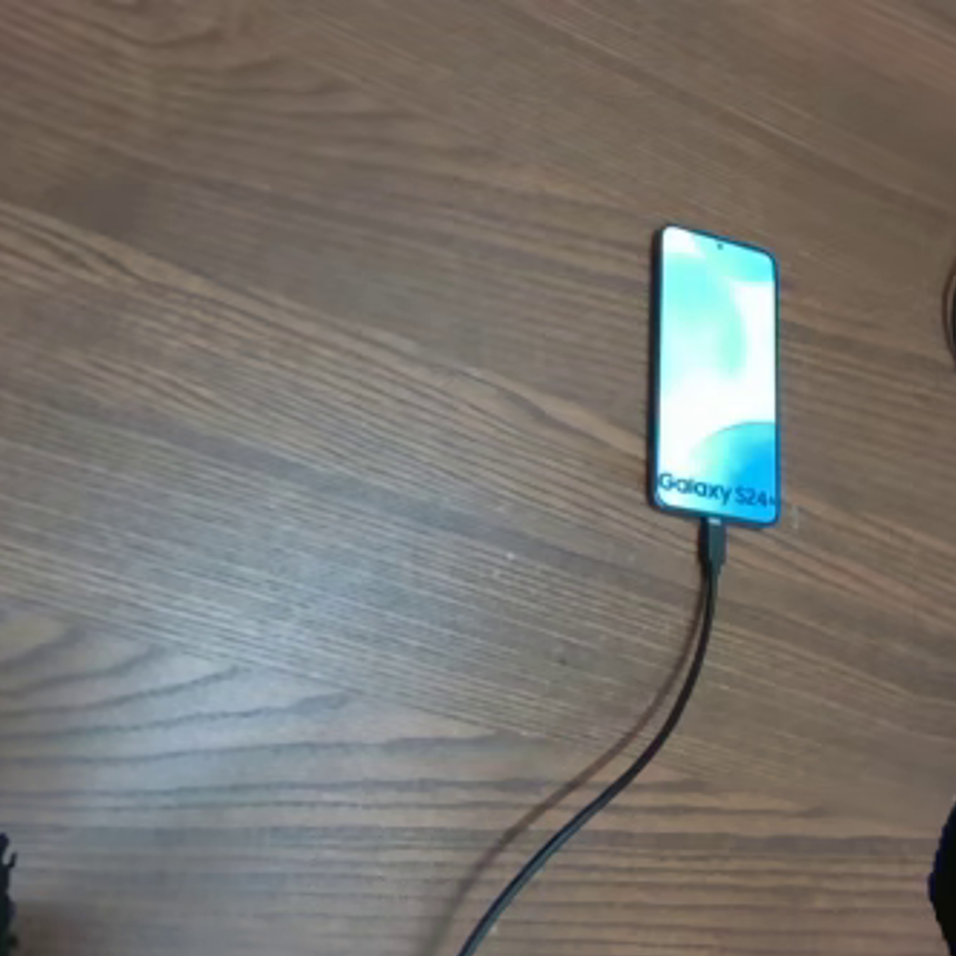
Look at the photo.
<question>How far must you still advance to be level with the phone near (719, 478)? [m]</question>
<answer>About 0.365 metres</answer>
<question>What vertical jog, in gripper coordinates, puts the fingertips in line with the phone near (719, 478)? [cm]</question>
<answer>Down: 11.8 centimetres</answer>
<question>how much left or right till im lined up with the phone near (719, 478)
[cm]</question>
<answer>Right: 13.4 centimetres</answer>
